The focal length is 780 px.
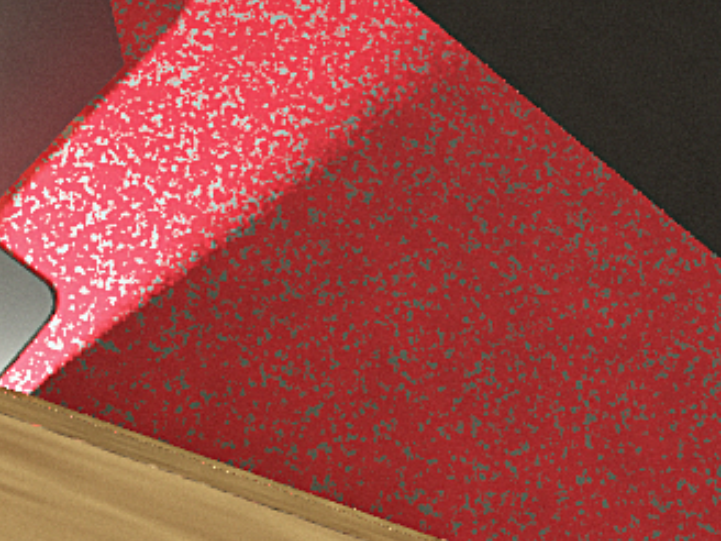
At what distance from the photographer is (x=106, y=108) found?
71.9 centimetres

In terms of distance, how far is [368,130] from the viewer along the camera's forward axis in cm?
76.5

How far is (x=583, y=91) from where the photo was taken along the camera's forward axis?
1.835 m

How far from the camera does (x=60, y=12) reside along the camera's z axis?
0.506m

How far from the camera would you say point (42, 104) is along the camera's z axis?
57.1cm

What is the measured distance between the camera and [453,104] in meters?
0.789

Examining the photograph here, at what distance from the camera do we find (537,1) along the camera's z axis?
186.7 centimetres
